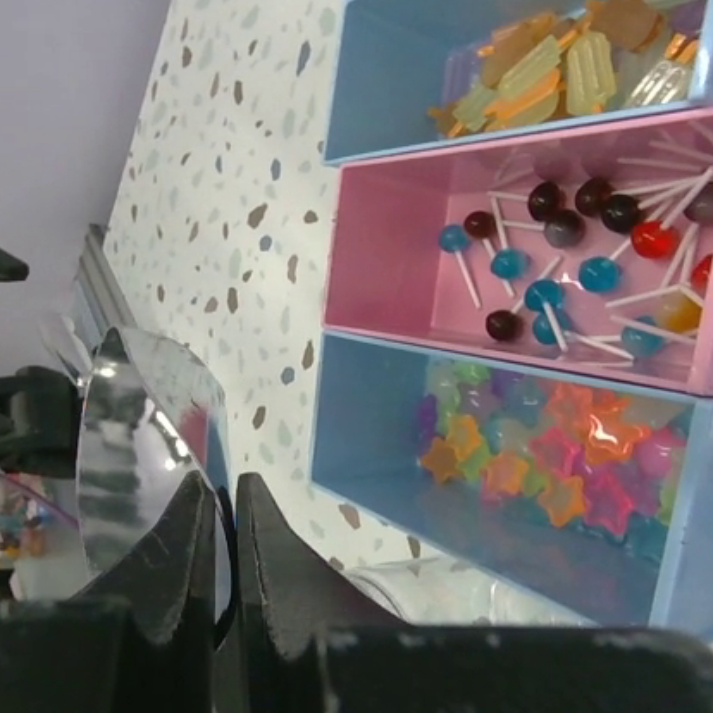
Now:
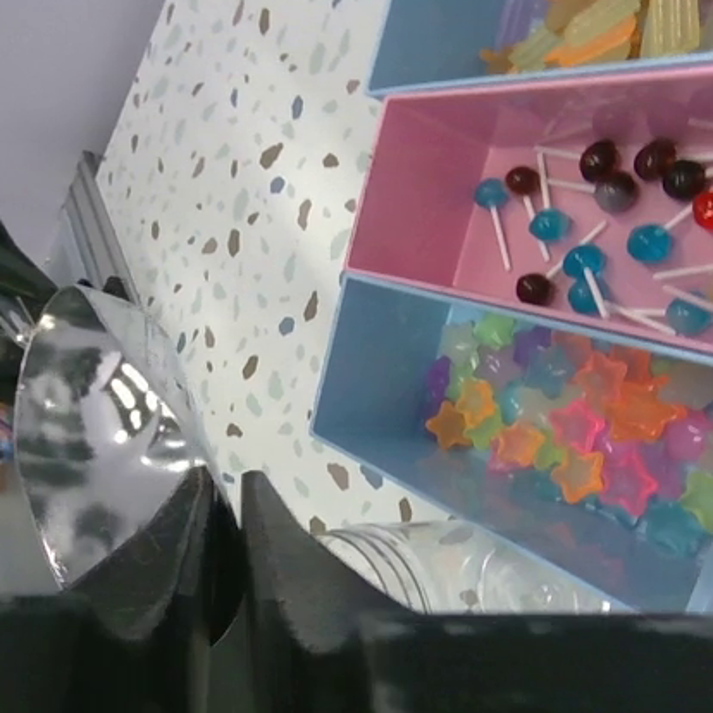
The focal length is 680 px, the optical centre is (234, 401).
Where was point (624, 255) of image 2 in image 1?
[578, 287]
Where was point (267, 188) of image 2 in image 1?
[257, 246]
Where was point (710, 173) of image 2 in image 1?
[643, 205]
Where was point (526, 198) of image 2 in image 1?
[485, 241]
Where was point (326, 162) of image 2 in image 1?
[307, 218]
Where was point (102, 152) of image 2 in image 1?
[106, 223]
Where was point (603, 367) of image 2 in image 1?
[571, 395]
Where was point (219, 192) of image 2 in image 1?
[214, 253]
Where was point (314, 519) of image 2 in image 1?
[332, 559]
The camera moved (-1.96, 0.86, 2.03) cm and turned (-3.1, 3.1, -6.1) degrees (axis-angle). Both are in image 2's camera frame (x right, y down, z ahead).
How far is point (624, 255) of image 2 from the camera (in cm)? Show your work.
Match in image 1: (578, 287)
Lens distortion: small
Without the rotation = (578, 287) rotated by (3.1, -3.1, 6.1) degrees = (548, 287)
Disparity in x = 548 - 624 = -76 px
Pixels from centre = 548 - 234 = 314 px
Depth = (focal length × move right - pixels from centre × move ahead) / disparity = (680 × (-1.96) - 314 × 2.03) / (-76) = (-1332.8 - 637.42) / (-76) = -1970.22 / (-76) = 25.9 cm
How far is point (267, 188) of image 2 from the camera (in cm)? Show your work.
Match in image 1: (257, 246)
Lens distortion: small
Without the rotation = (257, 246) rotated by (3.1, -3.1, 6.1) degrees = (239, 208)
Disparity in x = 239 - 267 = -28 px
Pixels from centre = 239 - 234 = 5 px
Depth = (focal length × move right - pixels from centre × move ahead) / disparity = (680 × (-1.96) - 5 × 2.03) / (-28) = (-1332.8 - 10.15) / (-28) = -1342.95 / (-28) = 48.0 cm
